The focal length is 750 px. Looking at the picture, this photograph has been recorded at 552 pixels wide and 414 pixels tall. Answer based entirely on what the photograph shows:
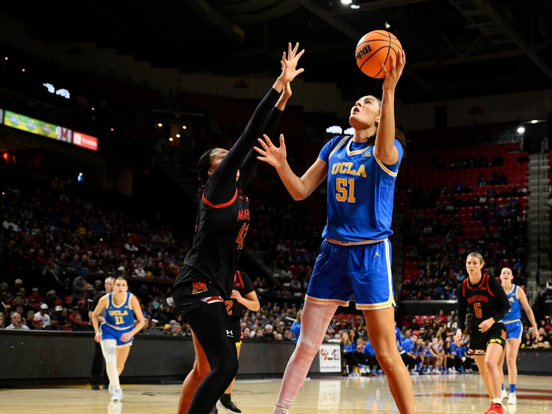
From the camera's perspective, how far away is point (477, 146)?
4204 cm

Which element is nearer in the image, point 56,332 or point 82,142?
point 56,332

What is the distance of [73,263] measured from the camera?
2481 centimetres

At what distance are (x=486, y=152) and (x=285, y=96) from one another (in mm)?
38296

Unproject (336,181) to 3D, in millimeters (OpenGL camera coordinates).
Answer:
(424, 175, -5254)

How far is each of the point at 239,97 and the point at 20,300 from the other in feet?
85.9

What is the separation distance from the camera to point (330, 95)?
43.6 metres

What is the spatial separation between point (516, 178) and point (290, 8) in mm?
14938

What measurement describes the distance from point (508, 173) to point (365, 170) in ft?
121

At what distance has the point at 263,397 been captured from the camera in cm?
1287

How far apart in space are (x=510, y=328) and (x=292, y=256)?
2500cm

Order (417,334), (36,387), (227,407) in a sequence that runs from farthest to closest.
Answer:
1. (417,334)
2. (36,387)
3. (227,407)

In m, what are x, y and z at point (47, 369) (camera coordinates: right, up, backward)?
(-4.53, -3.23, -15.01)

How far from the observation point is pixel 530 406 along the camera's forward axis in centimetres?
1122

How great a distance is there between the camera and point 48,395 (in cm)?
1244

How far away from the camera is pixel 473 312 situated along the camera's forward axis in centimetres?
970

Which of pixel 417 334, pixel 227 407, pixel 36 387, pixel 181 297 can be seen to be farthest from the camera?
pixel 417 334

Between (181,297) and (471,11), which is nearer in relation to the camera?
(181,297)

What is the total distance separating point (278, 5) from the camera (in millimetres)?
34790

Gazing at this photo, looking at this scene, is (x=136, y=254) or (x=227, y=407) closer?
(x=227, y=407)

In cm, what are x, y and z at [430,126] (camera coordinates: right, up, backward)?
(908, 473, -4422)

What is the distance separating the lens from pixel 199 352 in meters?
5.29

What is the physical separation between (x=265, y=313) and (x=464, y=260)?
12.8m
